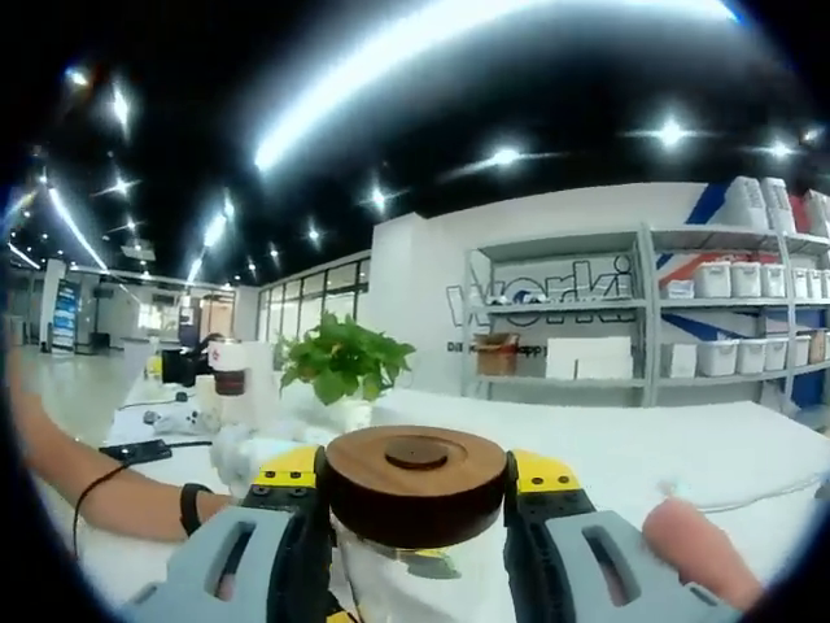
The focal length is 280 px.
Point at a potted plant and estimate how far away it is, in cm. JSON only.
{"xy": [350, 362], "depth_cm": 66.5}
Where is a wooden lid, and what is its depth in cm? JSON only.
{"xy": [410, 487], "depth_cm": 7.8}
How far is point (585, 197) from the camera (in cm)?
233.0
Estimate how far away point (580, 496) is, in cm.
6.2
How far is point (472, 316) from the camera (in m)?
2.75
